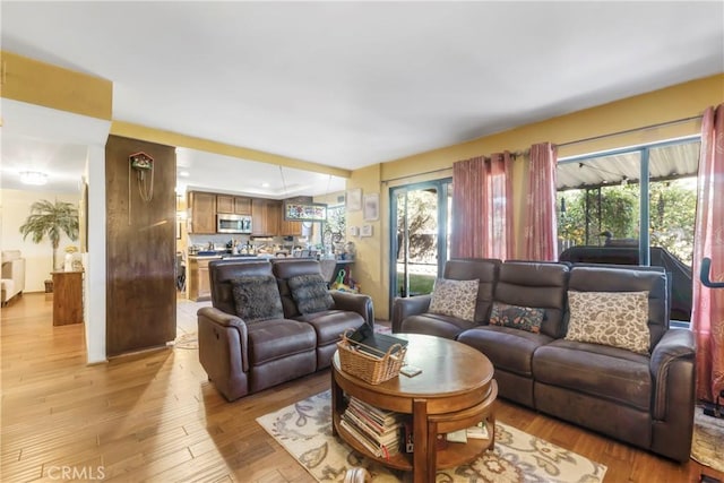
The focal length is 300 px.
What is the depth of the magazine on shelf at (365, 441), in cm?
158.6
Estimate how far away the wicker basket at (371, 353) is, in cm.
162.2
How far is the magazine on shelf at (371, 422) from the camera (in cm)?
161.5
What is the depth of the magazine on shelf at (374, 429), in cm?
160.4
